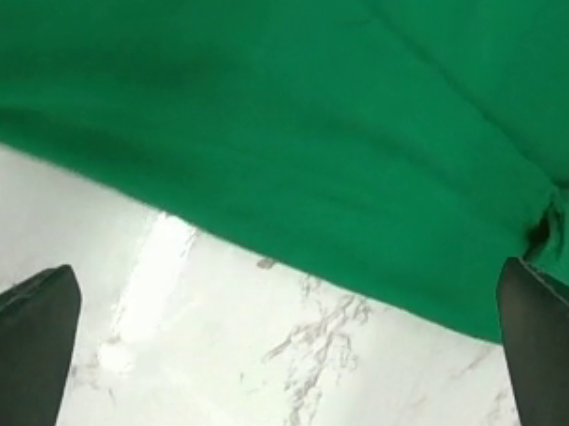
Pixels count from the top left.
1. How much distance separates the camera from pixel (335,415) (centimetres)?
Approximately 43.0 cm.
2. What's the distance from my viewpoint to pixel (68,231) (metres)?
About 0.278 m from the camera.
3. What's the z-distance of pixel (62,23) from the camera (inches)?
The depth is 9.4 in.
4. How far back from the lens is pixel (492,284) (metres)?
About 0.470 m.
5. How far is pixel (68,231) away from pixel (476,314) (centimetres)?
Estimated: 28.6 cm.
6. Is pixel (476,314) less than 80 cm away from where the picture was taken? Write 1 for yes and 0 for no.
1
